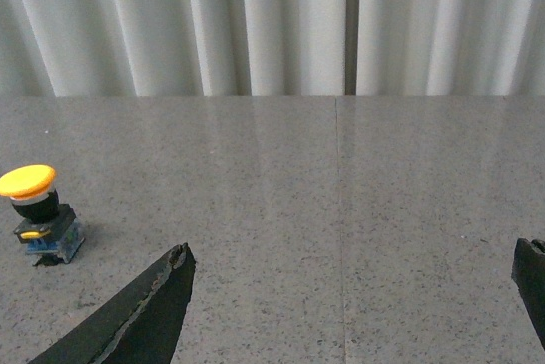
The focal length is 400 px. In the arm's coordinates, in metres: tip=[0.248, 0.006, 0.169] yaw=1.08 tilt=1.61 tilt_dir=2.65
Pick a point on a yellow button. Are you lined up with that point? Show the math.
Yellow button: pixel (35, 214)
Spot straight below the gripper: below the picture
Error right in the picture ≈ -0.220 m
Error up in the picture ≈ 0.169 m
Picture right, in the arm's axes = (cos(yaw), sin(yaw)) = (cos(1.08), sin(1.08)) = (0.471, 0.882)
Picture up, in the arm's axes = (-sin(yaw), cos(yaw)) = (-0.882, 0.471)
Move = error right * picture right + error up * picture up = -0.220 * (0.471, 0.882) + 0.169 * (-0.882, 0.471) = (-0.253, -0.114) m
New position = tip + move = (0.248, 0.006) + (-0.253, -0.114) = (-0.005, -0.108) m
Distance to move = sqrt((-0.253)^2 + (-0.114)^2) = 0.277 m
Lined up (within 0.02 m)? 0.277 >= 0.02, so no
